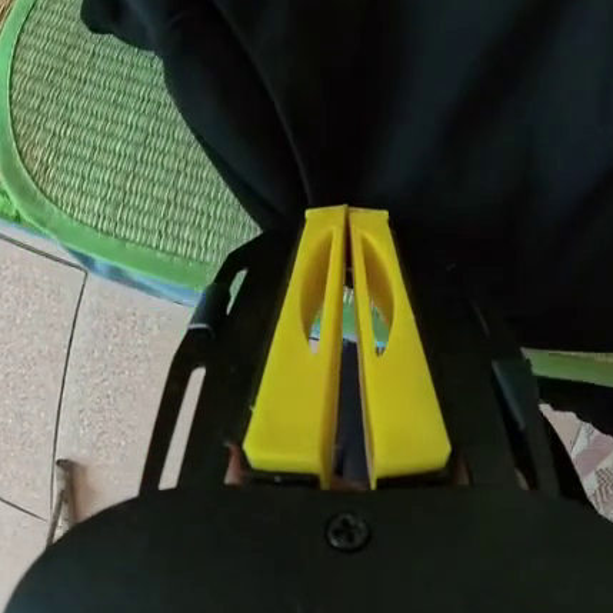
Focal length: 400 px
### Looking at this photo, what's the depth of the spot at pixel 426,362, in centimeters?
7.9cm

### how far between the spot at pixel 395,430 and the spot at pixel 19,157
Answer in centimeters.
22.3cm

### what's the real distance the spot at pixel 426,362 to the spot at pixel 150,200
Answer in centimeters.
15.8cm

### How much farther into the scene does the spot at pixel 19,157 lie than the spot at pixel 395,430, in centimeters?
10.5cm

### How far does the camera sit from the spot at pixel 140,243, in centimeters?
18.7cm

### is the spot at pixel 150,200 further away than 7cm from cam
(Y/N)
Y

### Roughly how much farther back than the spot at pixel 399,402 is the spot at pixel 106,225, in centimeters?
11.1cm

